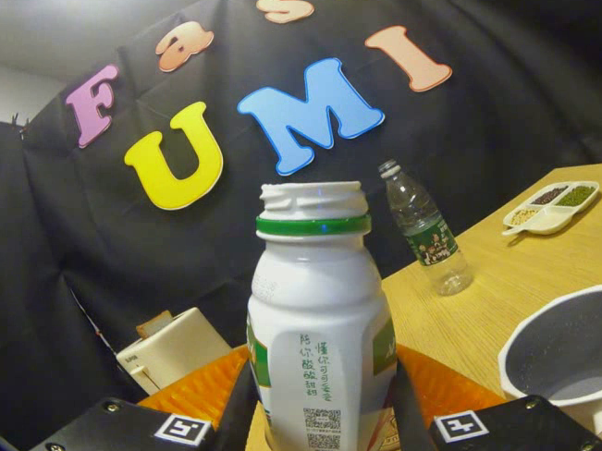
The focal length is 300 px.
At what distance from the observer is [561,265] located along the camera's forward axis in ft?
0.916

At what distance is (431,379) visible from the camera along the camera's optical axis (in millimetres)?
93

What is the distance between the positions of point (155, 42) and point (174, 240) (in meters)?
0.824

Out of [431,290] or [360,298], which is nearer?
[360,298]

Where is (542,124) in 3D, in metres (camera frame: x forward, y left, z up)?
(0.673, -0.743, 0.371)

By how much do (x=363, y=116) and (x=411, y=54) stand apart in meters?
0.307

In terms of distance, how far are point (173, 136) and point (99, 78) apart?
0.537m

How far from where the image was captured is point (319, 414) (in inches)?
3.53

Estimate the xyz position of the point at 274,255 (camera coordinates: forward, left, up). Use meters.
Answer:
(0.101, 0.009, -0.011)

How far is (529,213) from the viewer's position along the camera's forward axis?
0.454m

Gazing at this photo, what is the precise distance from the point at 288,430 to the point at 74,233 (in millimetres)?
1009

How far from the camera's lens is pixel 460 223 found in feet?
2.299

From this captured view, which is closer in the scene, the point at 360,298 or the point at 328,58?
the point at 360,298

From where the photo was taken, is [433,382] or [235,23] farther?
[235,23]

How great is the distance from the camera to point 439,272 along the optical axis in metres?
0.377

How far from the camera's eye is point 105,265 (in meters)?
0.770

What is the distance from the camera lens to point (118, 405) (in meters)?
0.065

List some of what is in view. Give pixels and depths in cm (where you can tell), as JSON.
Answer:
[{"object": "white juice bottle", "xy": [318, 325], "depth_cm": 8.9}, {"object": "ridged orange coaster", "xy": [198, 391], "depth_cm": 9.1}, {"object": "clear plastic water bottle", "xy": [426, 230]}, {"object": "white cup", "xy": [581, 345]}]
